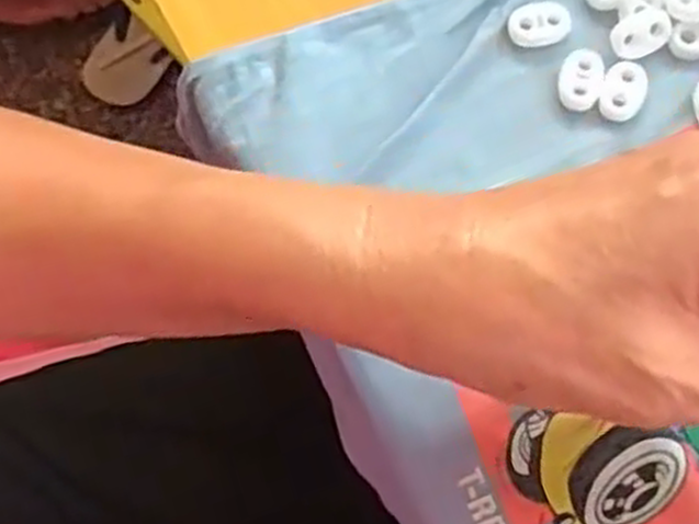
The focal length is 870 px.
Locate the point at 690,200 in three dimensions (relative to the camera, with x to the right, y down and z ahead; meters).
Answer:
(0.072, -0.013, 0.177)

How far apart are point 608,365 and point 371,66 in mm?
167

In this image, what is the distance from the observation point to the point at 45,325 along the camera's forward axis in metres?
0.275

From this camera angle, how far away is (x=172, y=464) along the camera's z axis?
0.401 m

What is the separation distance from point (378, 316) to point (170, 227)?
0.057m

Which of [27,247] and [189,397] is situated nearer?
[27,247]

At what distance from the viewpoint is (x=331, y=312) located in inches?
8.41

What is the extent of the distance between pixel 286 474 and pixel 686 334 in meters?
0.261

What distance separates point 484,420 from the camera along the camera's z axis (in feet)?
0.899

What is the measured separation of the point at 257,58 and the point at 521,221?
0.509ft

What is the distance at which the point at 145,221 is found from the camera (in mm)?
223

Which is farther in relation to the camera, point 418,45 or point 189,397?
point 189,397

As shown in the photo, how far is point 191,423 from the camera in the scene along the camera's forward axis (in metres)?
0.404

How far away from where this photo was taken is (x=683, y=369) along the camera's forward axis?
0.183 metres

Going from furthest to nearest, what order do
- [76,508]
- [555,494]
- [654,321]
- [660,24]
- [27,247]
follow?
1. [76,508]
2. [660,24]
3. [555,494]
4. [27,247]
5. [654,321]

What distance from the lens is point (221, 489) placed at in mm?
406

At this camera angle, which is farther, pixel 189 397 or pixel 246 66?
pixel 189 397

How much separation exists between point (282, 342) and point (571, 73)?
0.613 ft

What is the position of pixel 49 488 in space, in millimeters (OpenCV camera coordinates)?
(-125, 96, 386)

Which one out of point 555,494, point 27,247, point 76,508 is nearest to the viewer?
point 27,247

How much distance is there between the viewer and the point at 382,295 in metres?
0.200

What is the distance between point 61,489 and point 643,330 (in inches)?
11.36

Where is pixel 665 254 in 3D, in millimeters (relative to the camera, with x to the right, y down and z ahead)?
(67, -1, 177)
